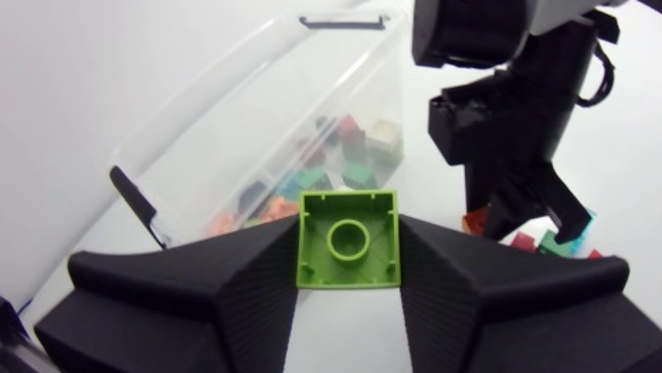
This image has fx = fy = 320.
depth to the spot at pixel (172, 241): 17 centimeters.
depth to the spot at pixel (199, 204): 34 centimeters.
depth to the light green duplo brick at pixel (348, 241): 11 centimeters.
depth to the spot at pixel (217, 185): 35 centimeters.
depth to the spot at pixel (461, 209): 32 centimeters.
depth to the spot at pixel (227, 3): 55 centimeters.
